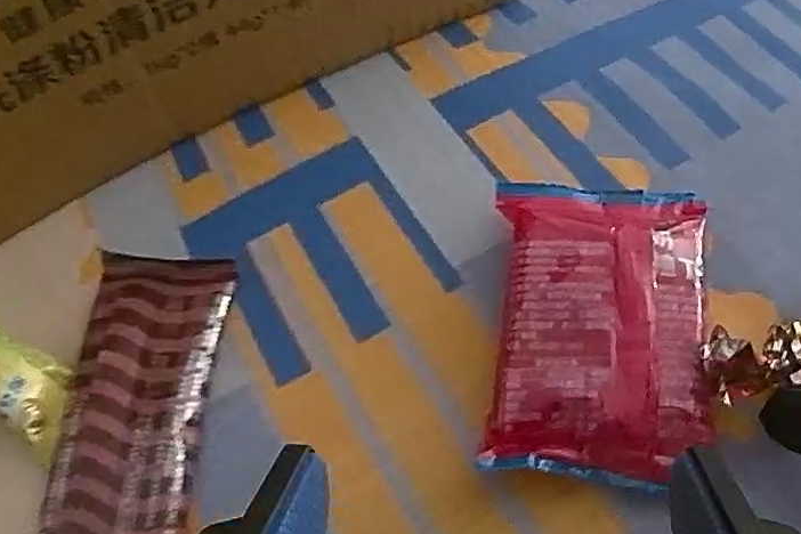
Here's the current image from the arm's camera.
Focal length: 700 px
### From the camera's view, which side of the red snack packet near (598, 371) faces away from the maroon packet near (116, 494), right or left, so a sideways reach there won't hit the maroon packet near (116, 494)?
right

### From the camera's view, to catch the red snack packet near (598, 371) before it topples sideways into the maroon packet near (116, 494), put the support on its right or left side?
left

